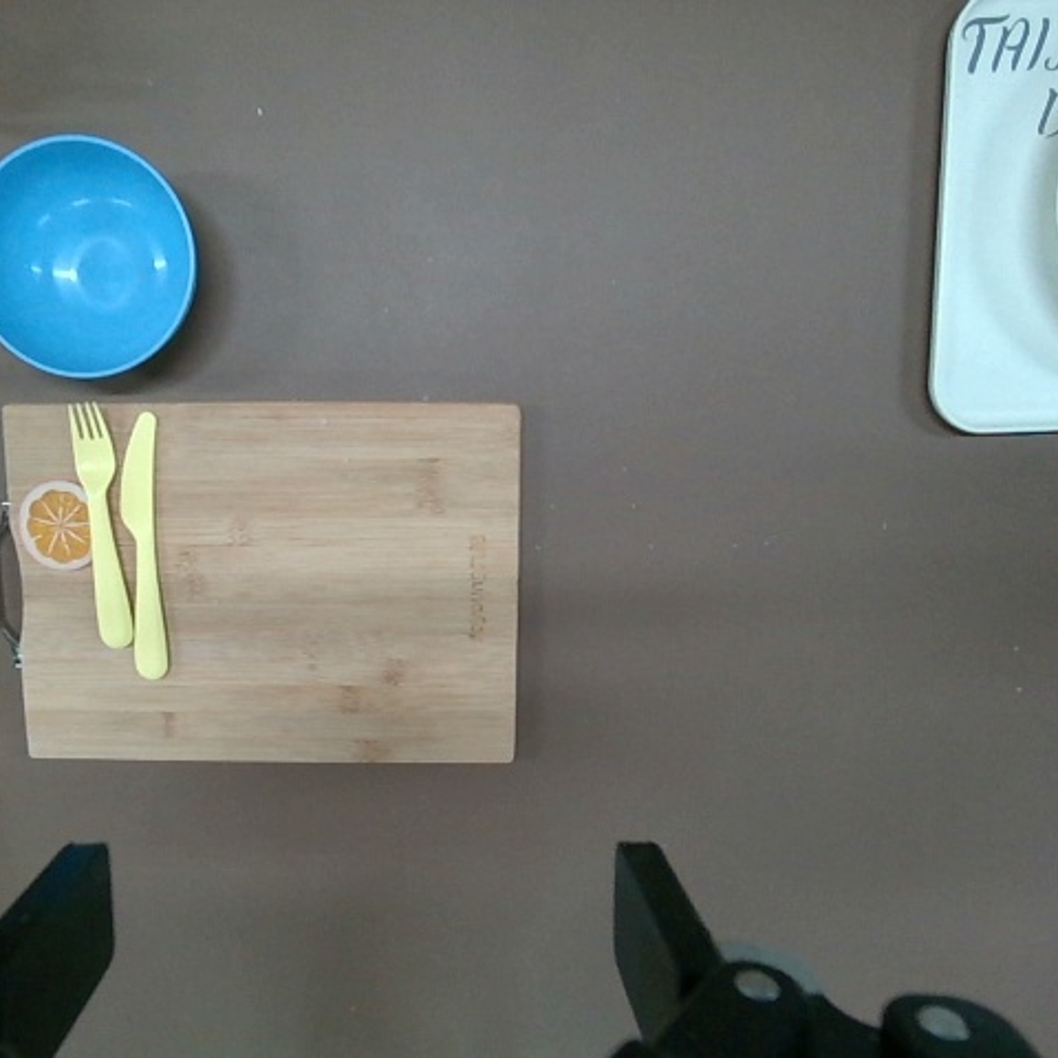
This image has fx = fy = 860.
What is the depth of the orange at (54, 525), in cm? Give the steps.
Real span ≈ 5.6 cm
Edge pixels: (54, 481), (54, 567)
Span in pixels = 567 - 481 = 86 px
Depth = focal length × real span / span in pixels = 860 × 5.6 / 86 = 56.0 cm
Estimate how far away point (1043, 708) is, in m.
0.577
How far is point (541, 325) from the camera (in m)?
0.543
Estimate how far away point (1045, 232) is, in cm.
52.9
